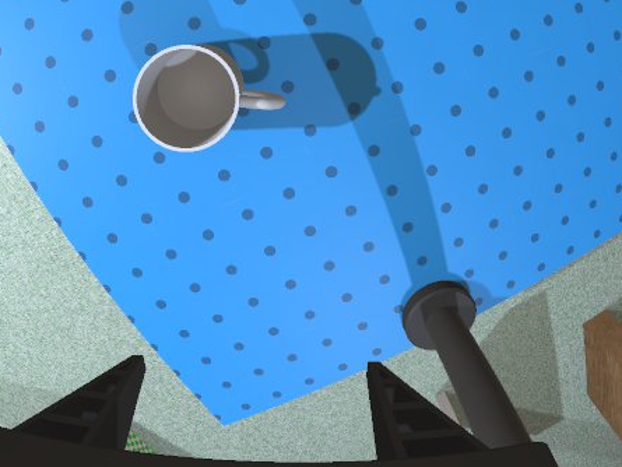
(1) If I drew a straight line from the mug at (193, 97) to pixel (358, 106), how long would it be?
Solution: Around 15.4 cm.
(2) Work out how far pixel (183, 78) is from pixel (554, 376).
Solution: Around 170.3 cm, point to point.
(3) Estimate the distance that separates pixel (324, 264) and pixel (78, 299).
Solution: The distance is about 98.0 cm.
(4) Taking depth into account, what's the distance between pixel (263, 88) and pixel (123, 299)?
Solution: Estimated: 27.8 cm.
